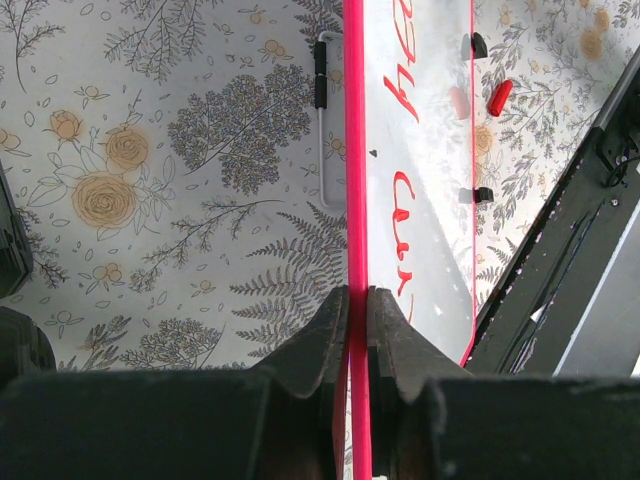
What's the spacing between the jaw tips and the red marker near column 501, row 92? 38.6 cm.
